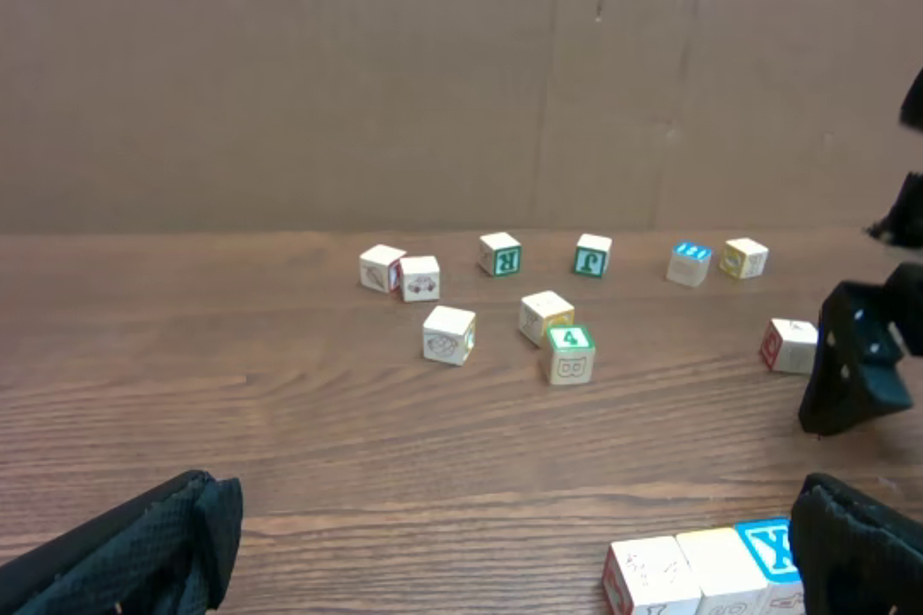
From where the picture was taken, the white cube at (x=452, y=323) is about 39.8 centimeters away.
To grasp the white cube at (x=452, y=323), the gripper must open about 3.5 centimeters.
